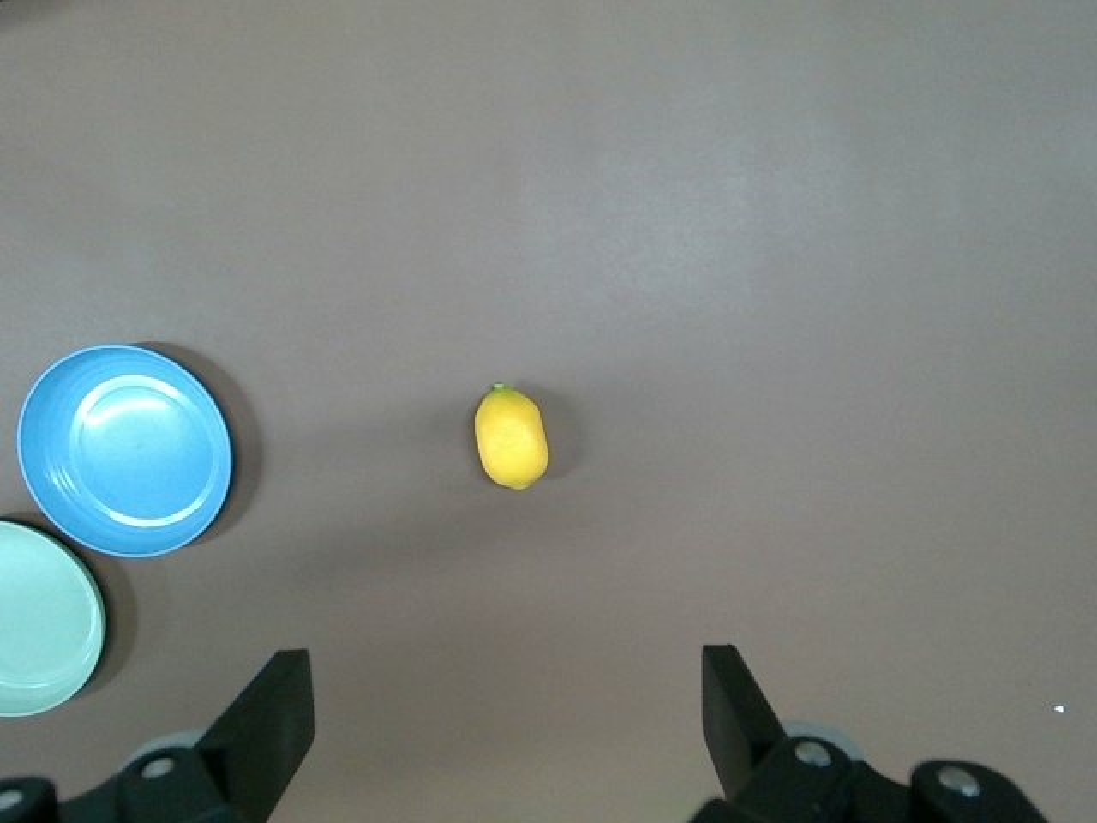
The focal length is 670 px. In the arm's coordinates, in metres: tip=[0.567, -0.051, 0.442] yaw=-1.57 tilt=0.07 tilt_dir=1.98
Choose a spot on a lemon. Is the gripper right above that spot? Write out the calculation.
Lemon: pixel (515, 439)
Where the gripper would land: (565, 410)
Offset right in the image ≈ -0.038 m
Offset up in the image ≈ -0.014 m
Image right, in the arm's axes = (cos(yaw), sin(yaw)) = (cos(-1.57), sin(-1.57)) = (0.001, -1.000)
Image up, in the arm's axes = (-sin(yaw), cos(yaw)) = (1.000, 0.001)
Move = offset right × image right + offset up × image up = -0.038 × (0.001, -1.000) + (-0.014) × (1.000, 0.001) = (-0.014, 0.038) m
Goal = tip + move = (0.567, -0.051) + (-0.014, 0.038) = (0.553, -0.013) m
Distance to move = √((-0.014)² + 0.038²) = 0.040 m
Lined up (within 0.02 m)? 0.040 ≥ 0.02, so no
